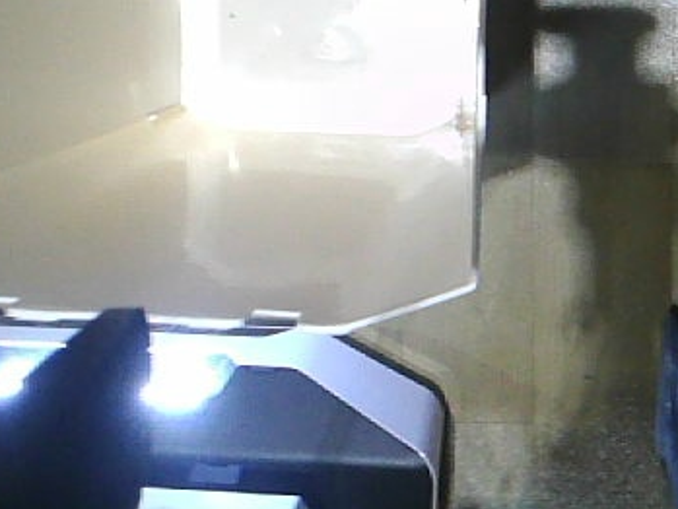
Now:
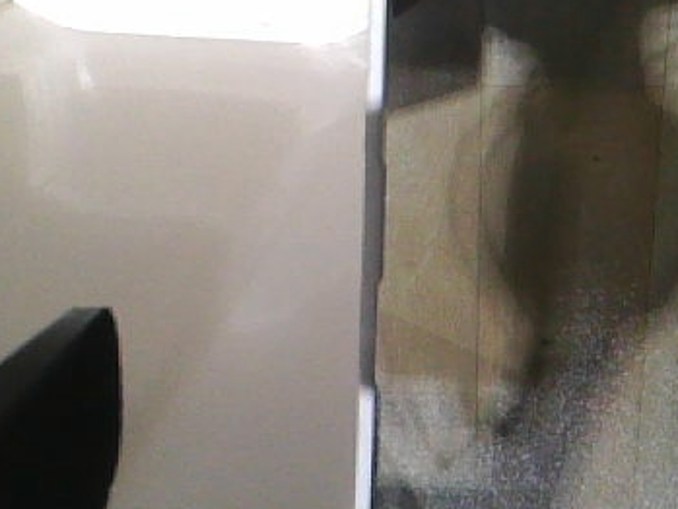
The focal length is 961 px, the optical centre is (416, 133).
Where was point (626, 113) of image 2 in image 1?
[644, 186]
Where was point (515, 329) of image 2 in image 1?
[564, 365]
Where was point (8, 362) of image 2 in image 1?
on the gripper
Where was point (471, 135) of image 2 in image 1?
[524, 204]
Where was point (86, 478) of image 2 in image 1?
on the gripper
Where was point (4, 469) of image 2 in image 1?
on the gripper
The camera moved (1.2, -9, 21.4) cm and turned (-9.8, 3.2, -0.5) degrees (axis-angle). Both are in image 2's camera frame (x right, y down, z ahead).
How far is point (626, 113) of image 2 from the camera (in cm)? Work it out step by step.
Match in image 1: (644, 186)
Lens distortion: small
Corrected for the turn = (644, 186) rotated by (9.8, -3.2, 0.5) degrees = (589, 23)
Shift in y = 23 - 113 = -90 px
Pixels from centre = 23 - 133 = -110 px
Depth = (focal length * move down - pixels from centre * move ahead) / shift = (961 * (-9) - (-110) * 21.4) / (-90) = (-8649 - (-2354)) / (-90) = -6295 / (-90) = 69.9 cm
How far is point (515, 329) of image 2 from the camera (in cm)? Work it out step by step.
Match in image 1: (564, 365)
Lens distortion: small
Corrected for the turn = (564, 365) rotated by (9.8, -3.2, 0.5) degrees = (505, 196)
Shift in y = 196 - 329 = -133 px
Pixels from centre = 196 - 133 = 63 px
Depth = (focal length * move down - pixels from centre * move ahead) / shift = (961 * (-9) - 63 * 21.4) / (-133) = (-8649 - 1348.2) / (-133) = -9997.2 / (-133) = 75.2 cm
